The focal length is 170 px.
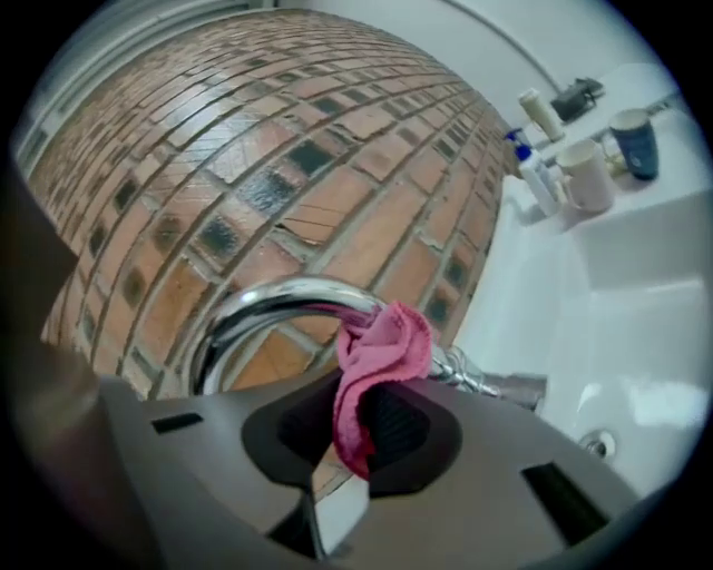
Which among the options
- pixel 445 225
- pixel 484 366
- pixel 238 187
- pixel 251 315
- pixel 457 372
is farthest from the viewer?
pixel 445 225

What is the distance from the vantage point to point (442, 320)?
20.7 centimetres

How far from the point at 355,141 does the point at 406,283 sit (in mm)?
207

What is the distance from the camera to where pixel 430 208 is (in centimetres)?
22.0

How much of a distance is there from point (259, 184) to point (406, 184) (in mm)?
188

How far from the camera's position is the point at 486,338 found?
19.0 centimetres

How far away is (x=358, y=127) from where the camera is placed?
0.20m

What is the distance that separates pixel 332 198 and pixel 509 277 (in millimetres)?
288

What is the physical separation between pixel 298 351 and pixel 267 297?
0.09 metres

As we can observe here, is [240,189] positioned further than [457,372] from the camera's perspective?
Yes

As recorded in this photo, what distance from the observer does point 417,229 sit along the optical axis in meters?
0.21

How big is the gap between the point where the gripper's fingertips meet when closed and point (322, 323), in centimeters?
6.3

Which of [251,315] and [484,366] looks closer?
[251,315]

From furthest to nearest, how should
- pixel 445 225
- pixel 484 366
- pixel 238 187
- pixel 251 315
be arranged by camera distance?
pixel 445 225 → pixel 484 366 → pixel 238 187 → pixel 251 315

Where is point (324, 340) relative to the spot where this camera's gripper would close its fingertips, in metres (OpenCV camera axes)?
(-0.024, 0.004, 0.055)

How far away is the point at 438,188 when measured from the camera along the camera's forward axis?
0.23m

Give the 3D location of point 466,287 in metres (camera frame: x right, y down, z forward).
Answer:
(0.167, 0.008, 0.226)

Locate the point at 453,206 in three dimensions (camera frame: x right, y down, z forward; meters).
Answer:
(0.161, -0.125, 0.238)

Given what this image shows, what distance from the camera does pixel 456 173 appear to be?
254mm

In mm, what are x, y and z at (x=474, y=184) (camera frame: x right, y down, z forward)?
(241, -200, 270)

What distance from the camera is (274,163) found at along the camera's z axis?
16.0 centimetres

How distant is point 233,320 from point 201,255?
0.362ft

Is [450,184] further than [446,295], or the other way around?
[450,184]

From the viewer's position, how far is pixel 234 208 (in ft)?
0.47

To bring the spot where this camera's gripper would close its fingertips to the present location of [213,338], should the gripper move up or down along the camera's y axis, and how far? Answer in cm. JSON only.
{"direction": "up", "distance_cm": 2.1}

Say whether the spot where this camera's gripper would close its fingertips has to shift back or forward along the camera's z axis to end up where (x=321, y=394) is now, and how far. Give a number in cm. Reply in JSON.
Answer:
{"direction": "back", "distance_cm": 3.0}

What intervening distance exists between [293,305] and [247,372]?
119 millimetres
